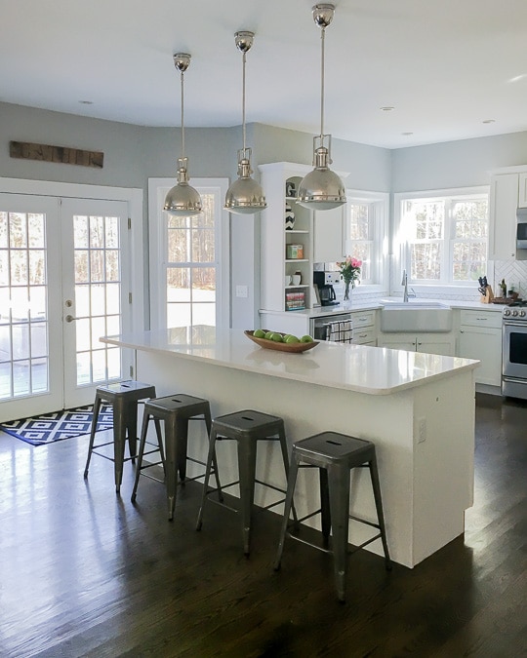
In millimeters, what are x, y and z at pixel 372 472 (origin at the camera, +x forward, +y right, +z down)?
(3002, 510, 672)

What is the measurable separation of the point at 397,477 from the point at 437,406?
414 mm

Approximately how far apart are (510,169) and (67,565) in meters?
5.71

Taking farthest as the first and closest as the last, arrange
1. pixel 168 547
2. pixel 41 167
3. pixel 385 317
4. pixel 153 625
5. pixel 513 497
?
pixel 385 317 → pixel 41 167 → pixel 513 497 → pixel 168 547 → pixel 153 625

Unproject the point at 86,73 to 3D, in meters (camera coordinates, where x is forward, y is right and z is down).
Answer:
(4.55, -1.26, -1.81)

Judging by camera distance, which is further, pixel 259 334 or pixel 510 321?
pixel 510 321

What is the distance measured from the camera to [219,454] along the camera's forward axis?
402 centimetres

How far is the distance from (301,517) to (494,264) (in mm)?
4683

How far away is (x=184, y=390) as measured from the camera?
14.1ft

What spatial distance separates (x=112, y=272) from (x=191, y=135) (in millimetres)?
1576

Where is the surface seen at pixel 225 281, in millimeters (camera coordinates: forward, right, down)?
(6531, -383, -487)

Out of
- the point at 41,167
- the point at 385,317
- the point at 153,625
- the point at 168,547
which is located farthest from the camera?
the point at 385,317

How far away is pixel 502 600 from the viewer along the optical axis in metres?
2.77

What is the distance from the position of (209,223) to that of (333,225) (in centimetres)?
130

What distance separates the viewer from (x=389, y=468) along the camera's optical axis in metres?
3.12

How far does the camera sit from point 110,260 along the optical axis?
6.30 m

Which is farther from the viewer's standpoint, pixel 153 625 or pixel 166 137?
pixel 166 137

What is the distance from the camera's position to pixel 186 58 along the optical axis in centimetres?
415

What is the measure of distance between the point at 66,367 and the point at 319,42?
372 cm

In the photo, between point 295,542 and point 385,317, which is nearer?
point 295,542

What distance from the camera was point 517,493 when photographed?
3.96 metres

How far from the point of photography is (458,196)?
751cm

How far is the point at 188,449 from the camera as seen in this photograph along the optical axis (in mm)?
4273
